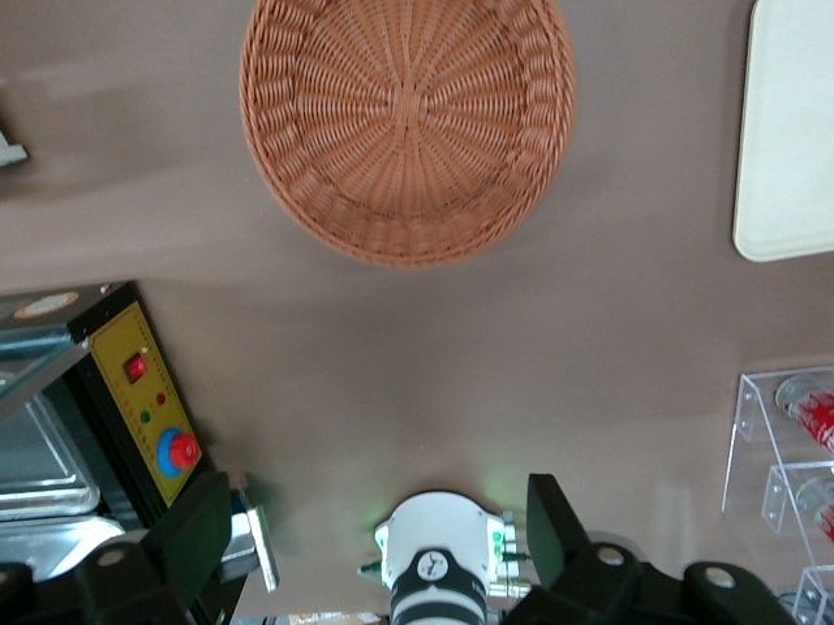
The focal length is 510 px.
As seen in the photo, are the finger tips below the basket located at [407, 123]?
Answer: yes
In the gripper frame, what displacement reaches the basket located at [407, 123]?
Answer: 1 millimeter to the right, 185 millimeters up, 358 millimeters forward
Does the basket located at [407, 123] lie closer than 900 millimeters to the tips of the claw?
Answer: yes
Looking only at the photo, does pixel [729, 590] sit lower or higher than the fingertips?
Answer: lower
